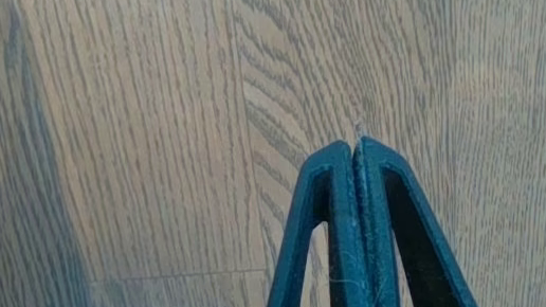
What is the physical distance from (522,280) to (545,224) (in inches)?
1.64

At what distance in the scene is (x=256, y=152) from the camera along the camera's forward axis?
42.0 cm

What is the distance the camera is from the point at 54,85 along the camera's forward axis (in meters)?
0.415

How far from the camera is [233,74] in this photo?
40.3cm

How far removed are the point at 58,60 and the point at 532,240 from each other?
0.311 metres

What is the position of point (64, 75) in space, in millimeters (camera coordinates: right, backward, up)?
(-123, -412, 45)

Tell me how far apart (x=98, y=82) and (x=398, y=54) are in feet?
0.577

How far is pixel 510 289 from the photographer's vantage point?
44.0cm

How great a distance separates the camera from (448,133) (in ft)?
1.329

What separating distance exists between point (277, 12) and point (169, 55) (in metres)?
0.068

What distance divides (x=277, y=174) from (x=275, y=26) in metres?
0.090

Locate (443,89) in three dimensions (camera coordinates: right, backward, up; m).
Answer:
(0.100, -0.396, 0.037)

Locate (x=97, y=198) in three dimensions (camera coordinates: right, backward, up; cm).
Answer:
(-11.1, -44.0, -2.9)

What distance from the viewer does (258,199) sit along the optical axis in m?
0.431

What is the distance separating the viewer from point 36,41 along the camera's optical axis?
0.406m

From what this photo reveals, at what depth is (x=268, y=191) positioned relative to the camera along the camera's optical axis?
429 mm

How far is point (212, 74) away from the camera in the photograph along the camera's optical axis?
40.4 cm
